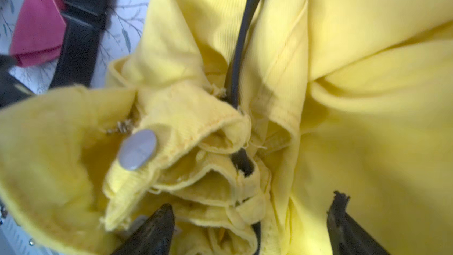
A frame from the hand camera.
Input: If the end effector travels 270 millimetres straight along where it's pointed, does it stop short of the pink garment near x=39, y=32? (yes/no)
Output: No
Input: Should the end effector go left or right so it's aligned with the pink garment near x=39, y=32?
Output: Left, no doubt.
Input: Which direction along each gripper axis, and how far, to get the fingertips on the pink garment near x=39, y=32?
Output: Go 301 millimetres to the left, 70 millimetres up and 209 millimetres forward.
